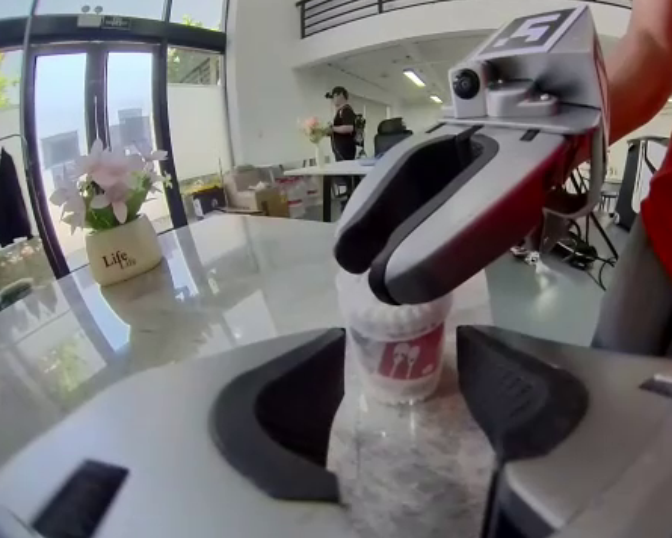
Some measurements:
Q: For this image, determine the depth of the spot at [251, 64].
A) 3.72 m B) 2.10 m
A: B
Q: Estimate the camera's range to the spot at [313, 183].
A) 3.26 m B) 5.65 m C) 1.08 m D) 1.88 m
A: A
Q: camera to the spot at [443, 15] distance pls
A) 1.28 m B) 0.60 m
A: A
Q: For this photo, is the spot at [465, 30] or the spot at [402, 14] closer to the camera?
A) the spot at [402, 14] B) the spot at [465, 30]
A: B
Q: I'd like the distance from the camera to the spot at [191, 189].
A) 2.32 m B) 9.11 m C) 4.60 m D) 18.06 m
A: A
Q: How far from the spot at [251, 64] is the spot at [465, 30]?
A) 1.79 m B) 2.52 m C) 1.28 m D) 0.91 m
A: B
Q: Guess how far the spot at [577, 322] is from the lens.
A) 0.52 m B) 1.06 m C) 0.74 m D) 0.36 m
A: C
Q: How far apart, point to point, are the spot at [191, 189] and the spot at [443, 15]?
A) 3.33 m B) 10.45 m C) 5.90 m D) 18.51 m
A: A
